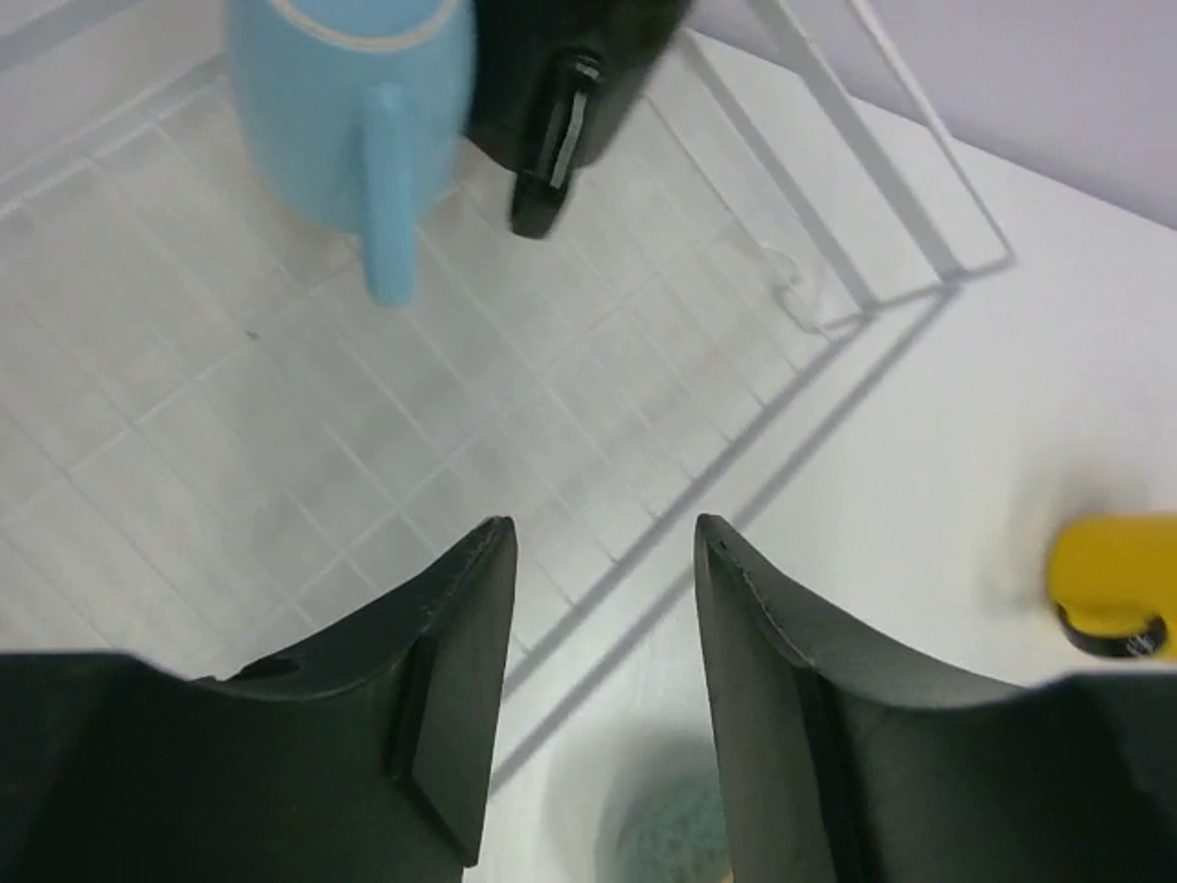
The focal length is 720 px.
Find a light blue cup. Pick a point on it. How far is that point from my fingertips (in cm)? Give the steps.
Where the fingertips would meet: pixel (602, 535), depth ≈ 14.9 cm
Light blue cup: pixel (354, 91), depth ≈ 20.0 cm
Ahead = object depth - fingertip depth = 20.0 - 14.9 = 5.1 cm
Right of the fingertips ≈ -7.0 cm
Down from the fingertips ≈ -11.8 cm
Total distance = sqrt(ahead^2 + right^2 + down^2) = sqrt(5.1^2 + (-7.0)^2 + (-11.8)^2) = 14.6 cm
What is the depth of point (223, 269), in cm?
31.1
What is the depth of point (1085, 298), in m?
0.472
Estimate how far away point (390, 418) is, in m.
0.327
